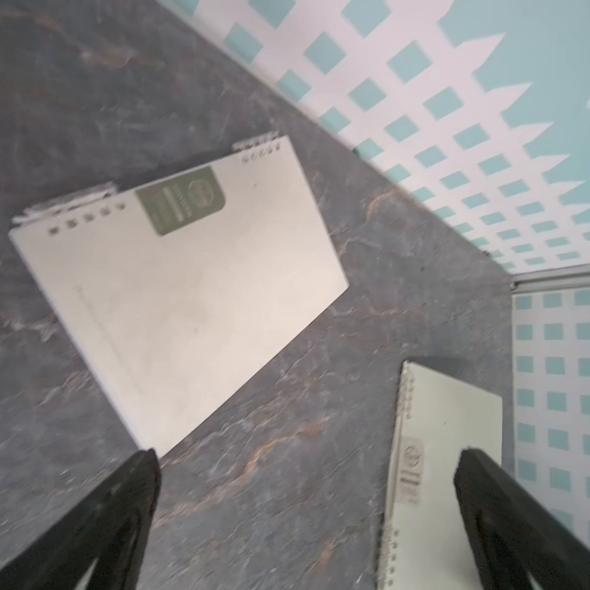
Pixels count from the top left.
Prompt: Depth to the grey-green label at pixel (187, 197), please.
Response: 24.3 cm

Prompt: The notebook at pixel (184, 271) and the grey-green label at pixel (187, 197): distance?
Response: 5.3 cm

